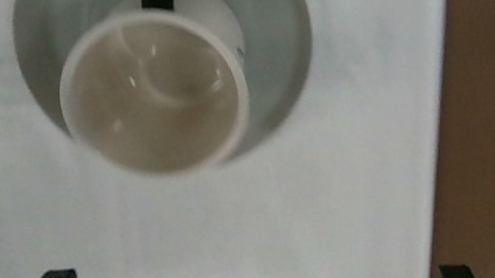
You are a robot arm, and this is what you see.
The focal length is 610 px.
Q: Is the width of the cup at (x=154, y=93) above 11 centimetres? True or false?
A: False.
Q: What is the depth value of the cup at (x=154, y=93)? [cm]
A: 40.5 centimetres.
